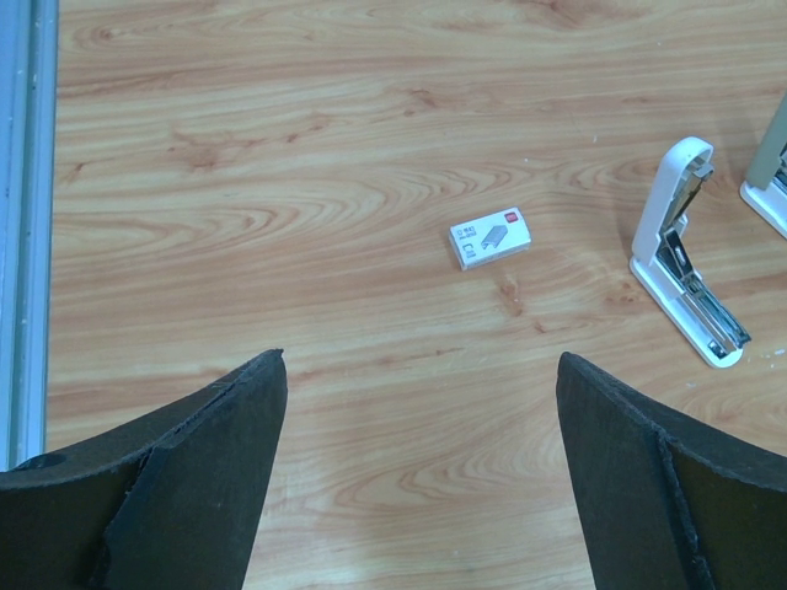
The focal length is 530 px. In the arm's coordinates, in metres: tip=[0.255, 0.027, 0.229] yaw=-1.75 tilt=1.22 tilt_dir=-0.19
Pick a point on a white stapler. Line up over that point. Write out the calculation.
White stapler: pixel (659, 264)
Where the gripper would land: (405, 432)
Error right in the picture ~ 0.179 m
Error up in the picture ~ 0.116 m
Picture right, in the arm's axes = (cos(yaw), sin(yaw)) = (cos(-1.75), sin(-1.75)) = (-0.178, -0.984)
Picture up, in the arm's axes = (-sin(yaw), cos(yaw)) = (0.984, -0.178)
Move = error right * picture right + error up * picture up = 0.179 * (-0.178, -0.984) + 0.116 * (0.984, -0.178) = (0.082, -0.197) m
Target = tip + move = (0.255, 0.027) + (0.082, -0.197) = (0.337, -0.170) m
Distance to move = sqrt(0.082**2 + (-0.197)**2) = 0.213 m
Already lined up (within 0.02 m)? 0.213 >= 0.02, so no
